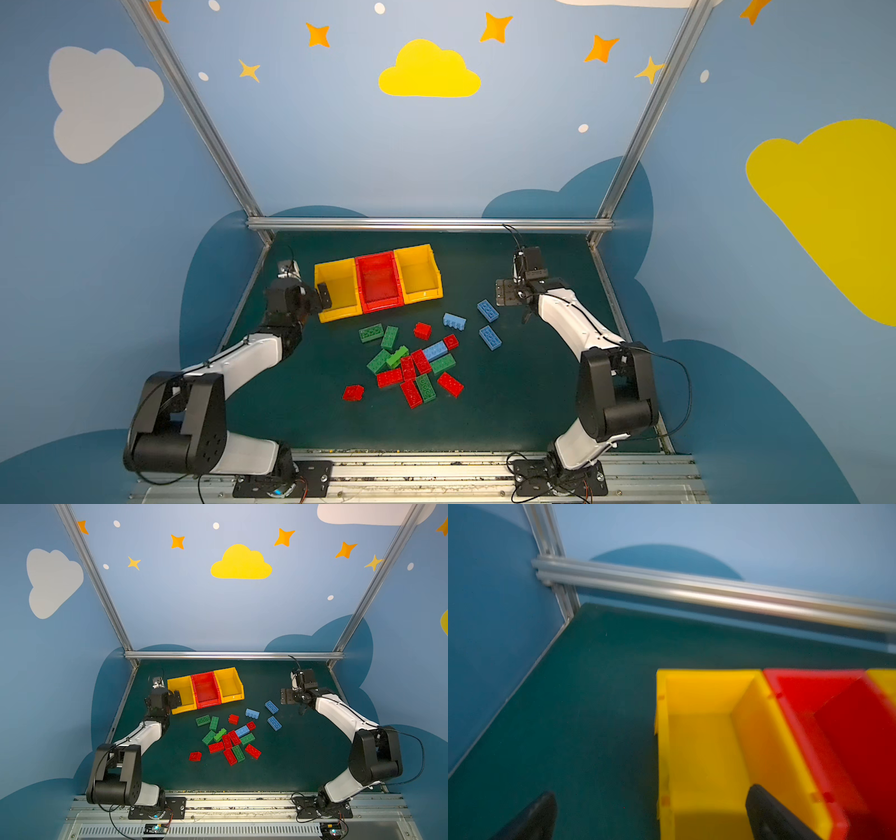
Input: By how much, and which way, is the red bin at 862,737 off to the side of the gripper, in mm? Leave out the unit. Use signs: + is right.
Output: 233
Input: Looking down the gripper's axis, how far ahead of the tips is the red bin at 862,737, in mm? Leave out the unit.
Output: 92
